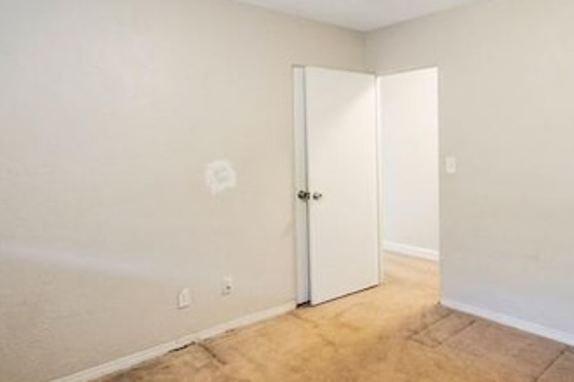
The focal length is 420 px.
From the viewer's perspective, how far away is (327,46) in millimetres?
3708

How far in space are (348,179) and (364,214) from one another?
0.38 metres

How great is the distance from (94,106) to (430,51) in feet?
8.16

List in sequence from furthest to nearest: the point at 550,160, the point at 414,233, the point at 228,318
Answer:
the point at 414,233 > the point at 228,318 > the point at 550,160

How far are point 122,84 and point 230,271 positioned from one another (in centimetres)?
150

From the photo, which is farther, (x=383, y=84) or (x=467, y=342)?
(x=383, y=84)

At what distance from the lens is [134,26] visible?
114 inches

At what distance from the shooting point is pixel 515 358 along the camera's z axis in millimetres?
2574

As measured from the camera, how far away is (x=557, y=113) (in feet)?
8.33

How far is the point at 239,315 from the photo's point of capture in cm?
347

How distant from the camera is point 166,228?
123 inches

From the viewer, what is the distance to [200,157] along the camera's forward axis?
3.22m

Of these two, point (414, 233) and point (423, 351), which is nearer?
point (423, 351)

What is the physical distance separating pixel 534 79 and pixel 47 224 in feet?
10.4

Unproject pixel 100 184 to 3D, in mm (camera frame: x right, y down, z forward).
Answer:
(-1070, -64, 2885)

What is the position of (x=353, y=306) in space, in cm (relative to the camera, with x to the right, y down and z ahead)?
(61, 96, 367)

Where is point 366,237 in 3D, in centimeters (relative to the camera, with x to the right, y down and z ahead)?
(79, 42, 402)

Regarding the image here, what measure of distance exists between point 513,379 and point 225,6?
10.3 ft

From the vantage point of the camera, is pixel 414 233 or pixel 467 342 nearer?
pixel 467 342

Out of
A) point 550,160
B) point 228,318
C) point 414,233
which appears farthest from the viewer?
point 414,233

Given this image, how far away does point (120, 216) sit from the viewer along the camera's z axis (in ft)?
9.76

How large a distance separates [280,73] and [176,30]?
0.85 m

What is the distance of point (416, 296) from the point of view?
3.79 metres
